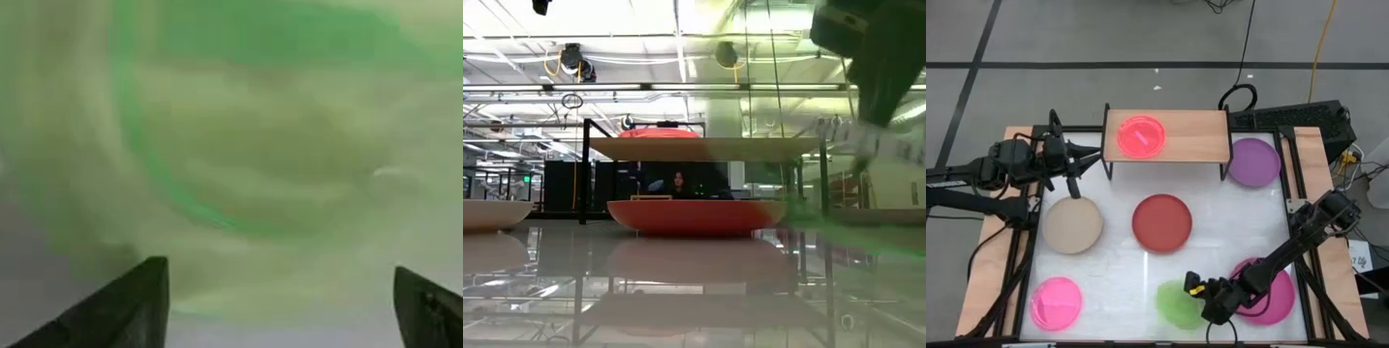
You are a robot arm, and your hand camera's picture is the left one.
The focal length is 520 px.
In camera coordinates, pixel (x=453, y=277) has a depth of 20.4 centimetres.
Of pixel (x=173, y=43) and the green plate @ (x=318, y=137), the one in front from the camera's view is pixel (x=173, y=43).
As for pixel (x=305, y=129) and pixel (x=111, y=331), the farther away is pixel (x=305, y=129).
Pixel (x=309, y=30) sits 14.1 centimetres from the camera.
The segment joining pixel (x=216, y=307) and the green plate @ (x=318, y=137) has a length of 5.5 centimetres.
